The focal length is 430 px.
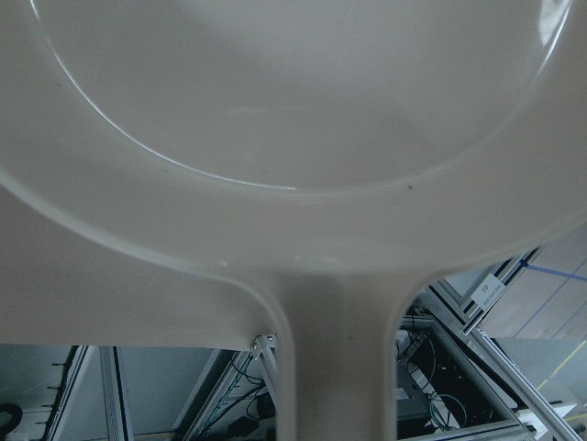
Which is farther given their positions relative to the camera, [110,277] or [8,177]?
[110,277]

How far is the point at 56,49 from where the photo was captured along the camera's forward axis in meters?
0.134

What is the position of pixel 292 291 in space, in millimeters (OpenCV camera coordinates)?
(0, 18, 115)

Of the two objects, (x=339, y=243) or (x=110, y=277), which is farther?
(x=110, y=277)

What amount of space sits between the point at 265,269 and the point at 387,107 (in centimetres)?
7.5

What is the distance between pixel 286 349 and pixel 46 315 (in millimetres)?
510

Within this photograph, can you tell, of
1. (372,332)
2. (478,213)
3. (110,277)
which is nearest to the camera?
(372,332)

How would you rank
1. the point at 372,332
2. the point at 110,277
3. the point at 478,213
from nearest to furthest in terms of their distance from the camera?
the point at 372,332 → the point at 478,213 → the point at 110,277

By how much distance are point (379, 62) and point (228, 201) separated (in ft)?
0.232

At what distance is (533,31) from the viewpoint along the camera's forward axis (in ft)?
0.483

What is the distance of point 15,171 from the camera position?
115 millimetres

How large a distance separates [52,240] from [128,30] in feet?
1.317

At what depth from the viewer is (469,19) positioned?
0.478 feet

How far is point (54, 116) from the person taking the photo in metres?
0.131

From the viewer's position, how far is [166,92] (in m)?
0.142

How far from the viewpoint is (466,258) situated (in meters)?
0.125

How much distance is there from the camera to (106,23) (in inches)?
5.26

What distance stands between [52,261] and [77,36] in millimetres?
415

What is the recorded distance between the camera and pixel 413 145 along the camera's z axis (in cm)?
15.3

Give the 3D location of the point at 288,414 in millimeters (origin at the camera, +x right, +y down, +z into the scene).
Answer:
(-1, 47, 105)

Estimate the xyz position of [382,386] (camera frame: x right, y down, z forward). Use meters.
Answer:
(0.022, 0.041, 0.108)

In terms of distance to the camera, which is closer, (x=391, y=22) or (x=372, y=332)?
(x=372, y=332)

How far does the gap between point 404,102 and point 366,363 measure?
0.301 feet
